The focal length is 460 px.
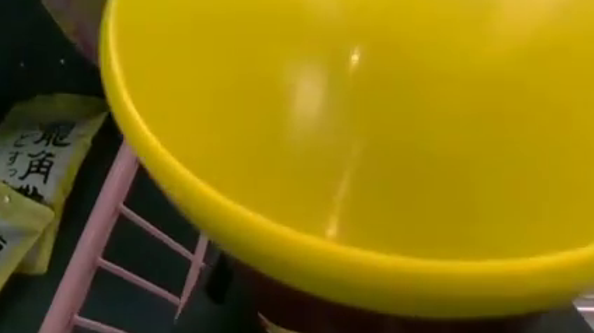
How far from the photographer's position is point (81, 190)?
454mm

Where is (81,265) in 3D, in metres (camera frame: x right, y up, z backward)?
(-0.067, -0.031, -0.148)

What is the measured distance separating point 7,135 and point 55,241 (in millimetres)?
143

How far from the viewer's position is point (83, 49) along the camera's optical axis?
0.348 metres

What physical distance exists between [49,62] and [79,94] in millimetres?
42

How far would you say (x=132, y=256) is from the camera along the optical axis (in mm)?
408

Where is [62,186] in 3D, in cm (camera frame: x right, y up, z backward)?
(-21.7, -2.0, -44.4)

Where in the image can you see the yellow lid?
(422, 115)

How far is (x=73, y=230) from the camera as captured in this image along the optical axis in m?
0.437

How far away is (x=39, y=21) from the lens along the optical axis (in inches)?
17.30

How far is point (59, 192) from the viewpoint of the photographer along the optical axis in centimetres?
44.3

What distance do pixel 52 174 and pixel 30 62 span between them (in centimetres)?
12.5

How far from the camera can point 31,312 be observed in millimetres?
407

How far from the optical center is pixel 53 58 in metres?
0.476
